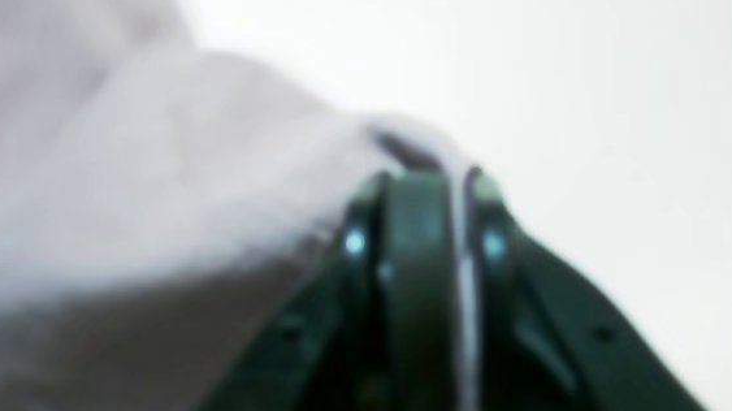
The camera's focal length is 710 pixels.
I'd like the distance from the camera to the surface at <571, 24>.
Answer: Approx. 25.8 centimetres
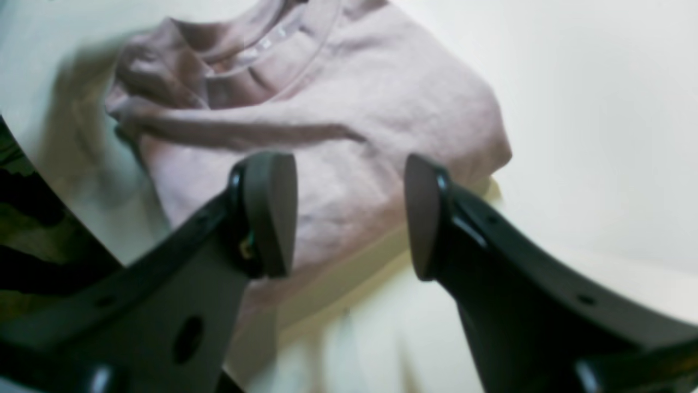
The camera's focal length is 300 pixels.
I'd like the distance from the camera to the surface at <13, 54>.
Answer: Approx. 28.6 centimetres
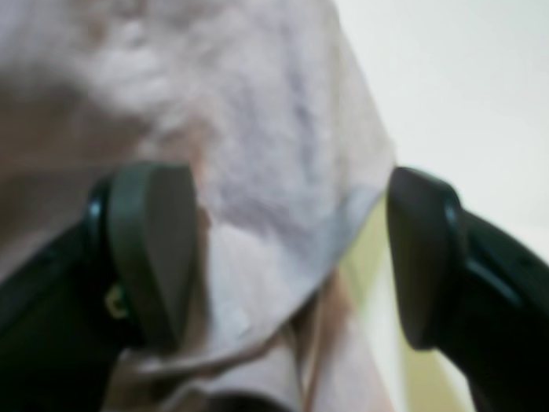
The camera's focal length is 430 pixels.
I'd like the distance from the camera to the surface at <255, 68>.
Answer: Approx. 11.6 centimetres
